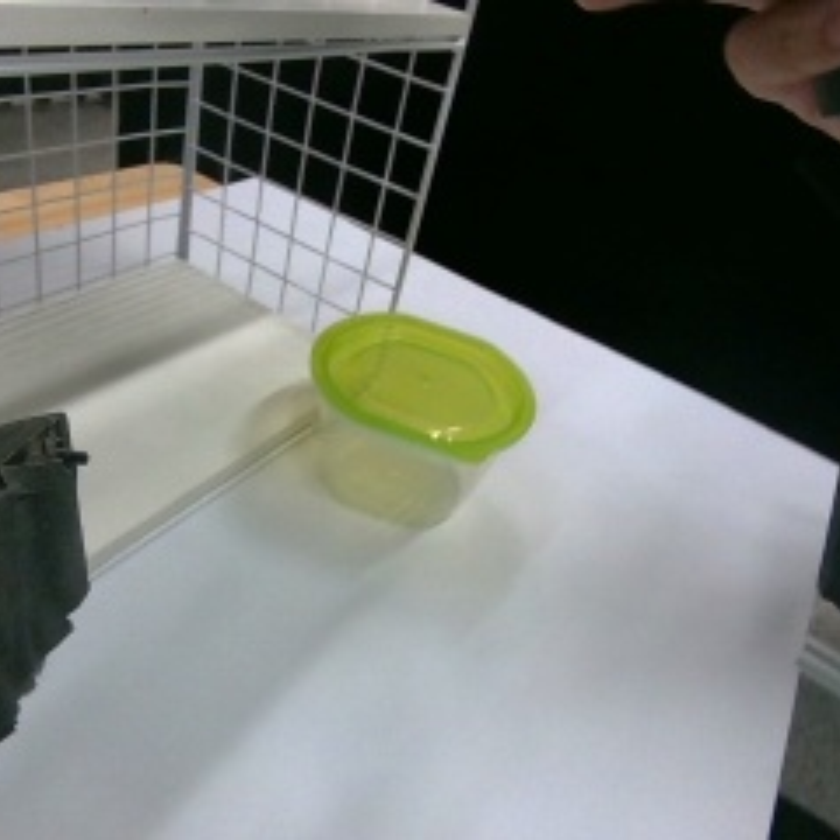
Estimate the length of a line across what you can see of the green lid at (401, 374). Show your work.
True size: about 10.4 cm
Edge pixels: (315, 342), (531, 423)
Apparent size = sqrt((531 - 315)^2 + (423 - 342)^2) = 231 px
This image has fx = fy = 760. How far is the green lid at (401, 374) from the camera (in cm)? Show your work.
Depth = focal length * true size / apparent size = 760 * 10.4 / 231 = 34.2 cm
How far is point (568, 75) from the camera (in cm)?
109.9
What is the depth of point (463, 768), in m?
0.264
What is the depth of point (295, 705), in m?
0.268
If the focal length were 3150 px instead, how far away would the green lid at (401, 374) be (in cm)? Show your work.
Depth = focal length * true size / apparent size = 3150 * 10.4 / 231 = 141.8 cm
